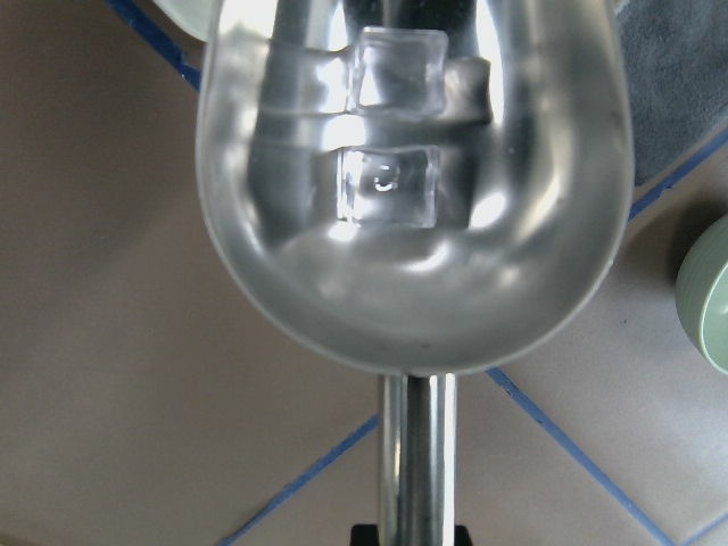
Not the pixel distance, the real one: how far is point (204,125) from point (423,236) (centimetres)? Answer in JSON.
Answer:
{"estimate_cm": 6.2}
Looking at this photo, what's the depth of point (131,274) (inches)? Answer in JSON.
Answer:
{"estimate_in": 12.4}
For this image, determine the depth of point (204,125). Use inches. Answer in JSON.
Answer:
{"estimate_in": 5.2}
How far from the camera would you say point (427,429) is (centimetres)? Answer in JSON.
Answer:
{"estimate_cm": 11.0}
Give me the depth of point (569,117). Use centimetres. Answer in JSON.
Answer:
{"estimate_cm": 13.8}
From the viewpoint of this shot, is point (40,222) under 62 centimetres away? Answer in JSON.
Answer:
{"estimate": true}
